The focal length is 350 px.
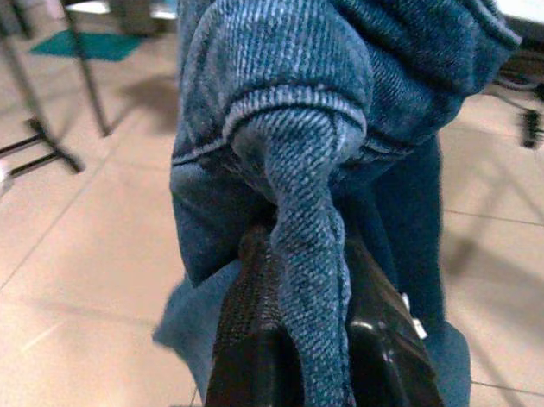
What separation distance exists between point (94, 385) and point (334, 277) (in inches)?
34.06

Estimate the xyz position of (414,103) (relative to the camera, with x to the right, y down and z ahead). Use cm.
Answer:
(3.0, -2.1, 7.4)

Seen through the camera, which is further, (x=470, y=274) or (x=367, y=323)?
(x=470, y=274)

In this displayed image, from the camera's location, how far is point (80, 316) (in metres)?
0.828

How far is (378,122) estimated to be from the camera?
74 mm

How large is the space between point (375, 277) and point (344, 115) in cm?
3.0

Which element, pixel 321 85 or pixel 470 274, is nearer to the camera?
pixel 321 85

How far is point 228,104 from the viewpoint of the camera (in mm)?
62

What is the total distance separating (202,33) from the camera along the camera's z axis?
6.5 cm

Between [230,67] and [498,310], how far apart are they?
3.456ft

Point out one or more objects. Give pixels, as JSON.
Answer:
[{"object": "denim", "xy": [297, 193]}]

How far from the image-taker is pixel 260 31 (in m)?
0.056

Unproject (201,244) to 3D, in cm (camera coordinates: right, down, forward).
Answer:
(-2.4, 1.4, 11.9)

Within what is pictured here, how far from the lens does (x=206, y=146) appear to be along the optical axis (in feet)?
0.277

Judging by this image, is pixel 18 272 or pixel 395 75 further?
pixel 18 272

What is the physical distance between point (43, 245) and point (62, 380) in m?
0.378

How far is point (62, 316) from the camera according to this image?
2.713ft

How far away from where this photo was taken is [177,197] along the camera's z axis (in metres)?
0.112
